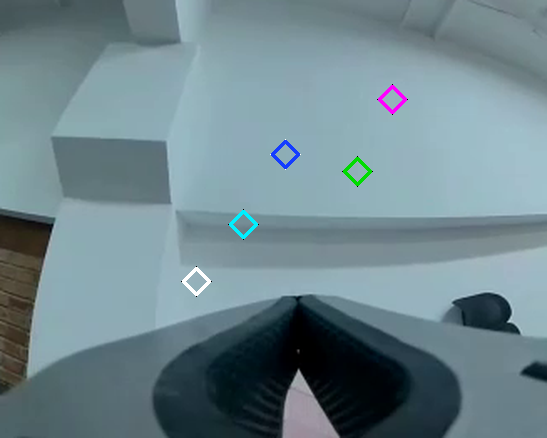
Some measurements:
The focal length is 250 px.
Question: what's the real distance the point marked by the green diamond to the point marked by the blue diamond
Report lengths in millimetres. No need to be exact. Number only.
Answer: 289

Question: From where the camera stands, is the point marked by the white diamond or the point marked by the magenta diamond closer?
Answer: point marked by the white diamond

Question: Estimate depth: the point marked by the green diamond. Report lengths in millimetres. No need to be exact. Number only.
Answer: 933

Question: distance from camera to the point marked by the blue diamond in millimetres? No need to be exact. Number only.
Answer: 927

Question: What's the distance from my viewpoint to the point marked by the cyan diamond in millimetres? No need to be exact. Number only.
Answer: 926

